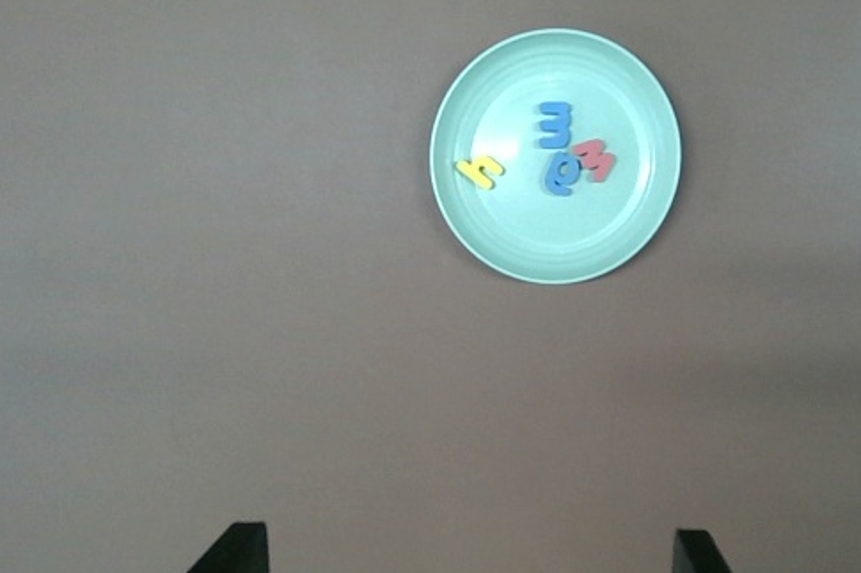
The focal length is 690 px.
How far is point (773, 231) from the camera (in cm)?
56.6
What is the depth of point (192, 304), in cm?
62.0
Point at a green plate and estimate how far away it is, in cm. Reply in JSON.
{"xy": [554, 243], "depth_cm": 57.6}
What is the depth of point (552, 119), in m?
0.56
